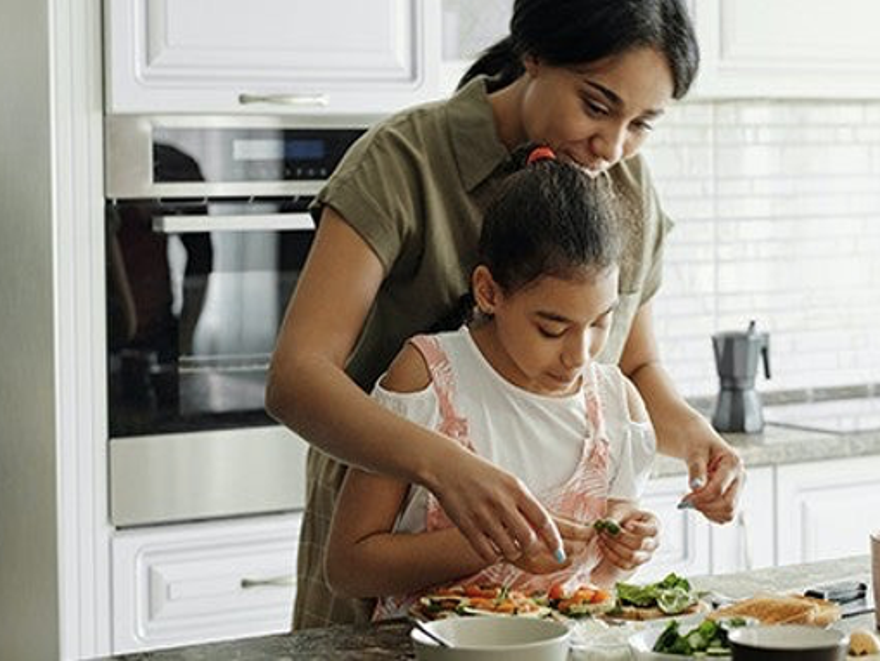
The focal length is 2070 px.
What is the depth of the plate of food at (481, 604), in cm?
212.3
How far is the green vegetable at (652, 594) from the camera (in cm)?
216.8
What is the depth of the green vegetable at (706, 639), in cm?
190.6
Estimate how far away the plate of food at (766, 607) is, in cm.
206.4
